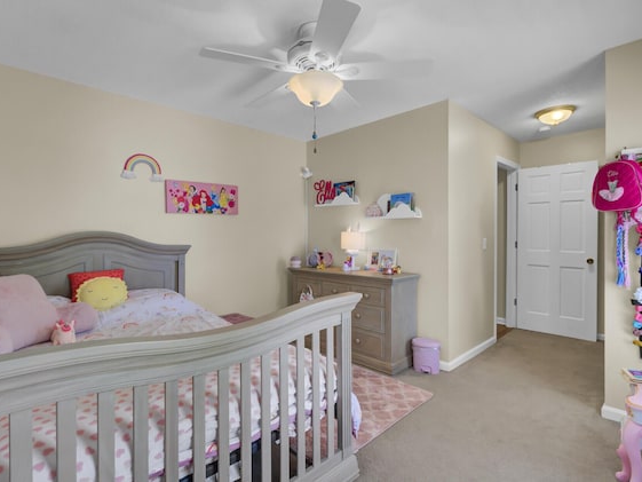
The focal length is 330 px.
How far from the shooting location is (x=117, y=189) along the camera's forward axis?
276 centimetres

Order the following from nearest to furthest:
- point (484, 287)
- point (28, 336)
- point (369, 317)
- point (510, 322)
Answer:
point (28, 336) < point (369, 317) < point (484, 287) < point (510, 322)

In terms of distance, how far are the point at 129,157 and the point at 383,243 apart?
8.31ft

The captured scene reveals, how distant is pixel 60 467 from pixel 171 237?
8.23 ft

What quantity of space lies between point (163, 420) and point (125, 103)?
2.73 m

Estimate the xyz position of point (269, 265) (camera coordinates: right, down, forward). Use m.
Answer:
(-0.62, 0.29, 3.93)

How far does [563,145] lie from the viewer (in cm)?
418

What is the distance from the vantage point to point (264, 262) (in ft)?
12.8

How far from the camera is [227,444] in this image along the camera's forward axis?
1.14 meters

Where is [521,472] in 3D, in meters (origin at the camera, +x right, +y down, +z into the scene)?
(1.04, 1.21, 1.80)

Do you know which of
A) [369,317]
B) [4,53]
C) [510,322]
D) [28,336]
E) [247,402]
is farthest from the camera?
[510,322]

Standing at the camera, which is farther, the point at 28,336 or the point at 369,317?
the point at 369,317

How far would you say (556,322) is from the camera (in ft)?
13.6

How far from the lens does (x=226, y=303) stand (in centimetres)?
351

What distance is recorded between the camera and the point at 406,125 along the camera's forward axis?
10.9ft

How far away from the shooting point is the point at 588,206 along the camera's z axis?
3.91 meters

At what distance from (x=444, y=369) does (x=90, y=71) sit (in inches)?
148

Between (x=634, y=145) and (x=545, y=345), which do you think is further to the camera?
(x=545, y=345)

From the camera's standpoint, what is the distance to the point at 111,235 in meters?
2.65

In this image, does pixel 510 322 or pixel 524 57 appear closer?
pixel 524 57

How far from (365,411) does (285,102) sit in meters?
2.61

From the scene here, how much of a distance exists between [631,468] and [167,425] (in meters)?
2.14

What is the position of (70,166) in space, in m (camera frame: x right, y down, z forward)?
(-1.96, -0.58, 2.50)
